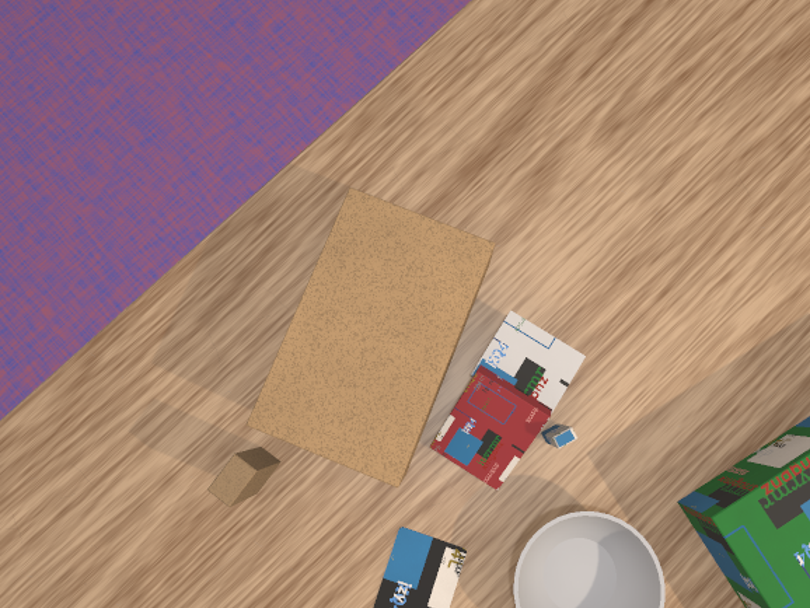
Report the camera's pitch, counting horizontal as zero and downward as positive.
80°
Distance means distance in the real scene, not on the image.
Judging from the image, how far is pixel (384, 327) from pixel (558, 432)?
14.1 centimetres
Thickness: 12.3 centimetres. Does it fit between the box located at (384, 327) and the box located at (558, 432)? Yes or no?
No
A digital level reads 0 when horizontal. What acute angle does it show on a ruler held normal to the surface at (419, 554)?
90°
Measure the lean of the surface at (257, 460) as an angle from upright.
0°
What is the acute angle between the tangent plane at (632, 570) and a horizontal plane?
48°
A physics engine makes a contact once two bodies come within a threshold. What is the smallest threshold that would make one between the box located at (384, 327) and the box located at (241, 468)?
2.2 centimetres
